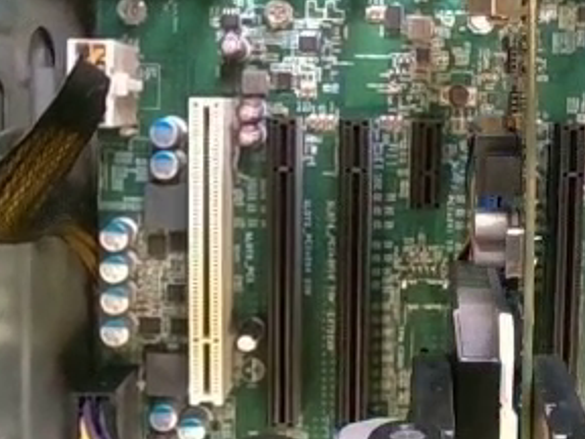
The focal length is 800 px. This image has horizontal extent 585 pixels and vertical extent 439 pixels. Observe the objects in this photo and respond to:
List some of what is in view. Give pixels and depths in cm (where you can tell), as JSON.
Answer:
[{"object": "motherboard", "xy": [330, 82], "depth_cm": 23.2}, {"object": "gpu", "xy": [484, 295]}]

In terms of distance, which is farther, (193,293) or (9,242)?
(193,293)

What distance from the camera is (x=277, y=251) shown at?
23.4 cm

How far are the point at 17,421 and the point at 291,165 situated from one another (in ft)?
0.316

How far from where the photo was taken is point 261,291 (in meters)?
0.241

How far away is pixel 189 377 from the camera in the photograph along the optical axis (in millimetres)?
240

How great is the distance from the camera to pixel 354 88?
0.759 feet

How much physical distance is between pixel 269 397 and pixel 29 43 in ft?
0.384

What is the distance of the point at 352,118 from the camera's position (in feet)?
0.737

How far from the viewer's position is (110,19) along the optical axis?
0.238m

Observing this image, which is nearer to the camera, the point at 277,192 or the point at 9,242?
the point at 9,242

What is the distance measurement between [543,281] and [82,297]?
138 millimetres

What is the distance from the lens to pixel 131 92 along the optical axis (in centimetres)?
22.9

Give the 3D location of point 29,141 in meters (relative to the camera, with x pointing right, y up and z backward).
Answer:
(-0.053, 0.017, -0.175)

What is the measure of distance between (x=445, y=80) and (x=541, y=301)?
7.1cm

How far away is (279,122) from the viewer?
0.745ft

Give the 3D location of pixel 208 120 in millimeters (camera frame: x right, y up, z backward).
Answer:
(-22, 27, -225)
